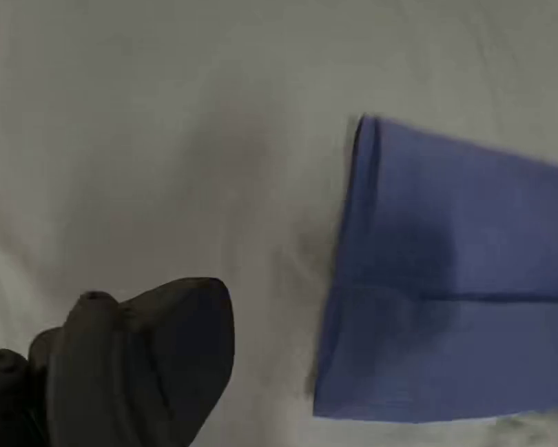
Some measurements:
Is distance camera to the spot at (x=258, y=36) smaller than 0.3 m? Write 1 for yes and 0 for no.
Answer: 1
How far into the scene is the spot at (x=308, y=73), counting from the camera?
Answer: ~0.226 m.
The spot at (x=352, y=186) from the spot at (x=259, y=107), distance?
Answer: ~0.067 m.
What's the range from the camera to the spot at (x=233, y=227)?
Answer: ~0.192 m.
